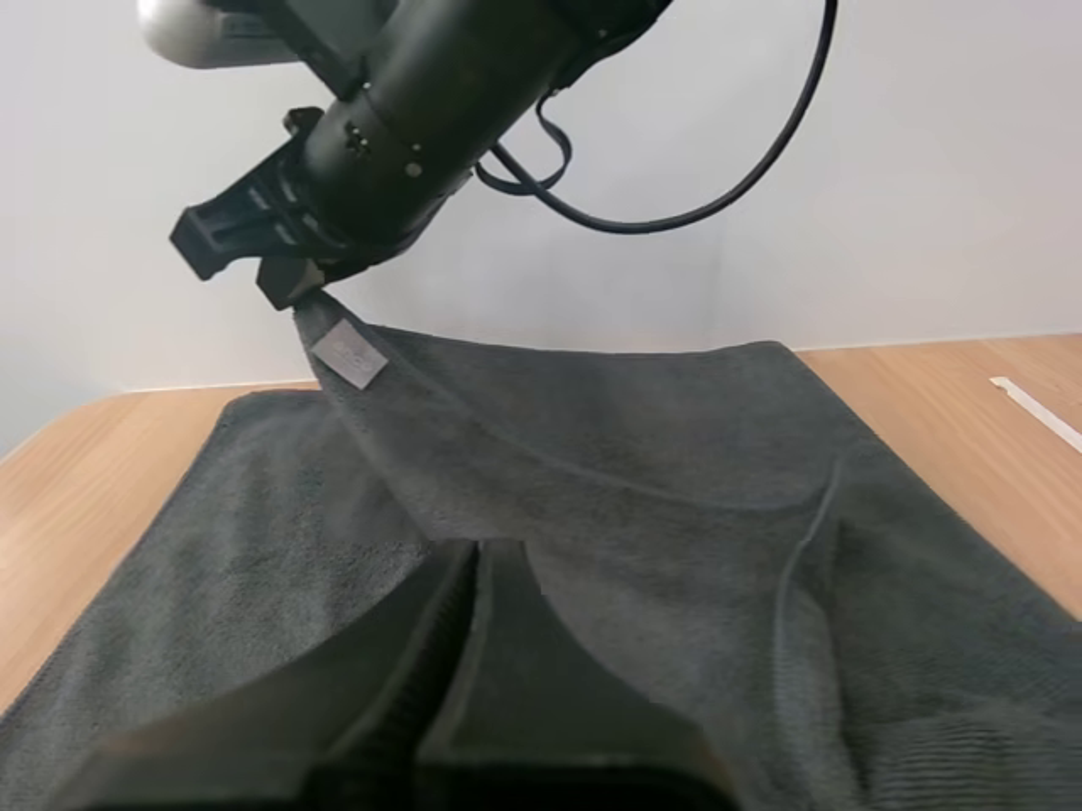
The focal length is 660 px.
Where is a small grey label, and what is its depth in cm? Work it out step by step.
Position in the image: (344, 347)
Opposite edges: (326, 333), (372, 378)
Span in the image = sqrt((372 - 326)^2 + (378 - 333)^2) = 64 px
Physical span: about 3.3 cm
Distance = focal length * physical span / span in the image = 660 * 3.3 / 64 = 34.0 cm
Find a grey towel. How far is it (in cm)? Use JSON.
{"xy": [863, 658], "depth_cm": 25.7}
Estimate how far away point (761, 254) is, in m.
0.455
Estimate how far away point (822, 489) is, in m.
0.346
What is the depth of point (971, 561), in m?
0.290
